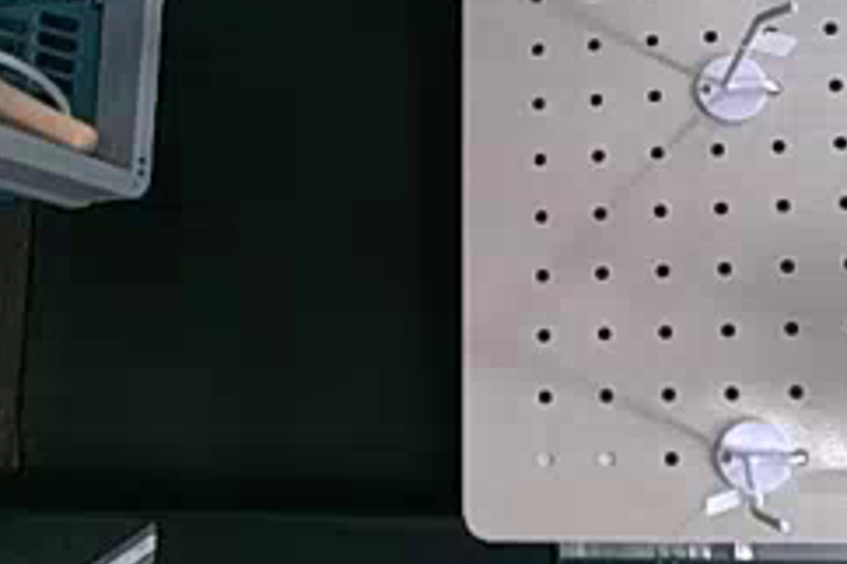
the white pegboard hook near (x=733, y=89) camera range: 0.366 m
